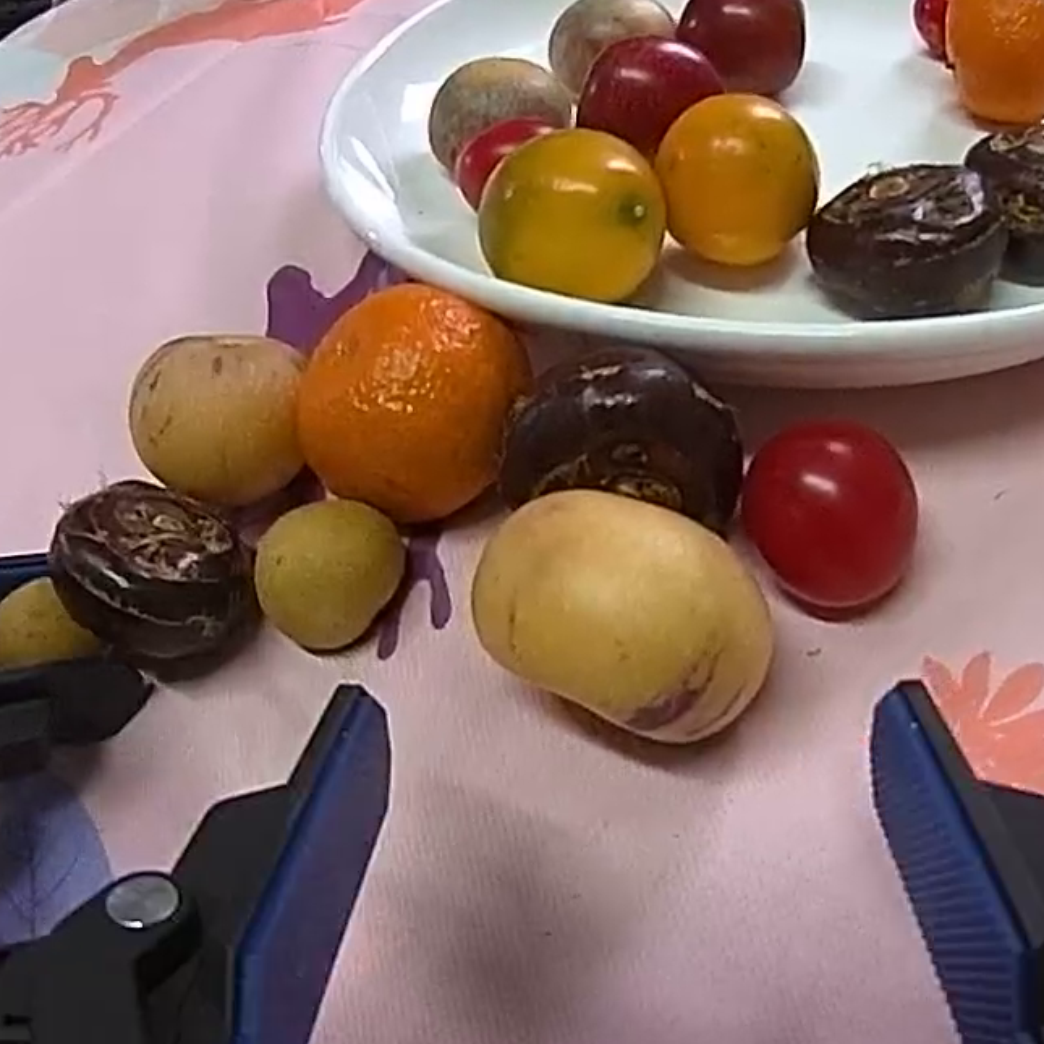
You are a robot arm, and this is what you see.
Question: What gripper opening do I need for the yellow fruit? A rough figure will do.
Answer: 31 mm

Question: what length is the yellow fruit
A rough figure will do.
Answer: 45 mm

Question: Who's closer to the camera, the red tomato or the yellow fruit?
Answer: the yellow fruit

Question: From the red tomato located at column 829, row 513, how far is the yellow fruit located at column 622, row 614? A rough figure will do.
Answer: 45 mm

